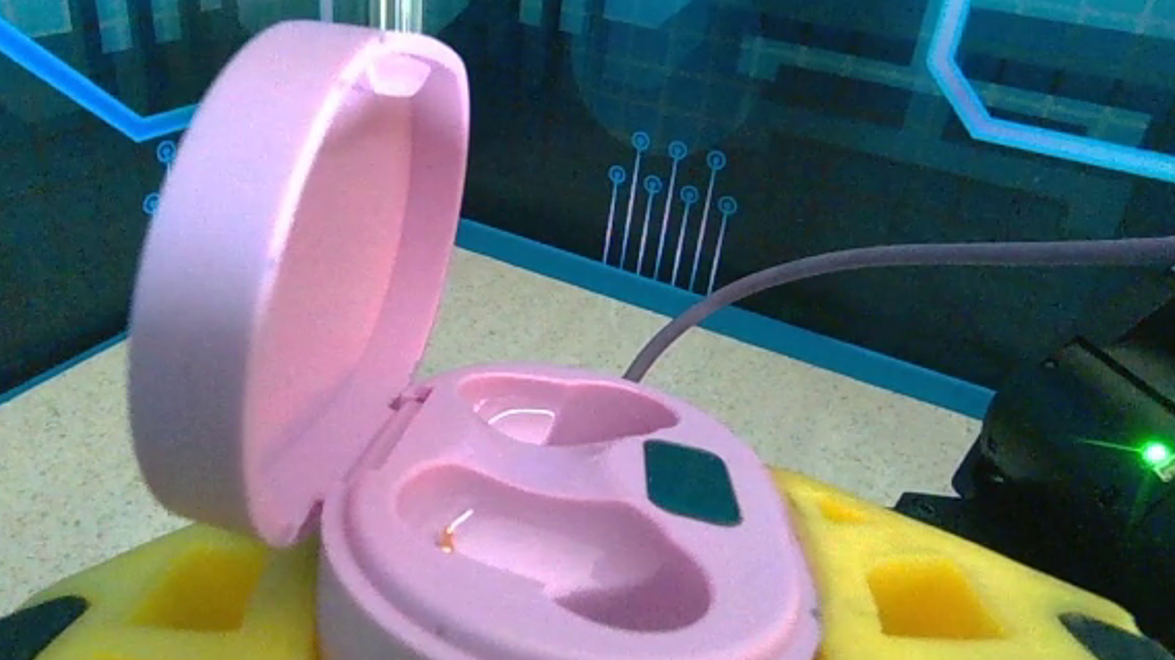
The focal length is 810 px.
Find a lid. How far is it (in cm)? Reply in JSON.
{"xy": [278, 270], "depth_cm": 4.5}
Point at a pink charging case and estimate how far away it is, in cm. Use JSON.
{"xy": [553, 547], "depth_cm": 6.3}
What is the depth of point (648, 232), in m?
0.778
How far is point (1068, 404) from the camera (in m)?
0.208
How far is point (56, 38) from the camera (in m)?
0.534
